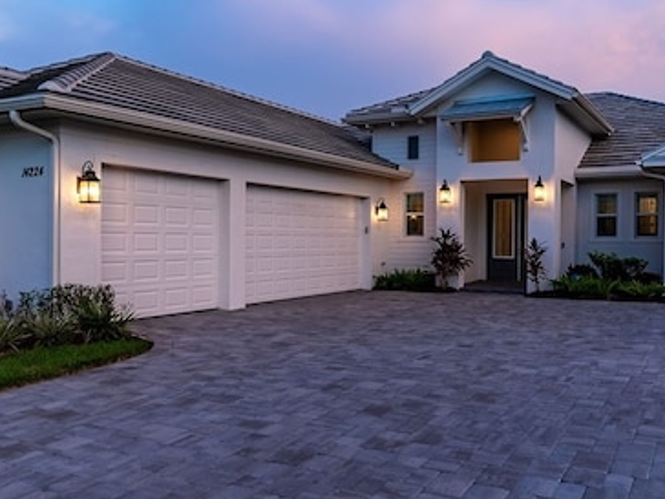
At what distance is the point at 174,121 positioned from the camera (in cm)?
964

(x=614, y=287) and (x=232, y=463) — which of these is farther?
(x=614, y=287)

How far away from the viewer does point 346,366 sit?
6467 millimetres

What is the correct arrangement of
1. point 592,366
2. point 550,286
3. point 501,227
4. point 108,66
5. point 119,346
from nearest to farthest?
point 592,366
point 119,346
point 108,66
point 550,286
point 501,227

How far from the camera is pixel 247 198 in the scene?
11.7 metres

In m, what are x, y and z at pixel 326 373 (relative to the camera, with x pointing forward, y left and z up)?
(6.17, 0.05, -1.31)

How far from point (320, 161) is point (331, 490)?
32.4 ft

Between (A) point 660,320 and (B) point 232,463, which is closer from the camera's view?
(B) point 232,463

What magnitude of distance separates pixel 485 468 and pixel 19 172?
838cm

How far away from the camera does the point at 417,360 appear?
6671mm

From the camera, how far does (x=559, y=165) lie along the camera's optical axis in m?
13.4

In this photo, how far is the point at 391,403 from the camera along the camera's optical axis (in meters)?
5.04

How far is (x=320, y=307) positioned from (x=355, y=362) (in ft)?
16.0

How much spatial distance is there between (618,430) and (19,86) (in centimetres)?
979

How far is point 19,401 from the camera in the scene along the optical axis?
555 centimetres

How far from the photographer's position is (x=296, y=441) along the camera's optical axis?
13.8 feet

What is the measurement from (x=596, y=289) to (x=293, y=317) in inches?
271

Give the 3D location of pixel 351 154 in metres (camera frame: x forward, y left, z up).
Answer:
(14.20, -0.51, 2.32)

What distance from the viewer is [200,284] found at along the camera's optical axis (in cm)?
1100

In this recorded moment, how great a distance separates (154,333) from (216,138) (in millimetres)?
3578

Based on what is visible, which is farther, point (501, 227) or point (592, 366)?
point (501, 227)

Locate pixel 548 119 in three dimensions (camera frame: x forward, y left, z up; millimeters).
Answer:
(13103, -5091, 3044)

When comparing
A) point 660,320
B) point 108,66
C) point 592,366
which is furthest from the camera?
point 108,66
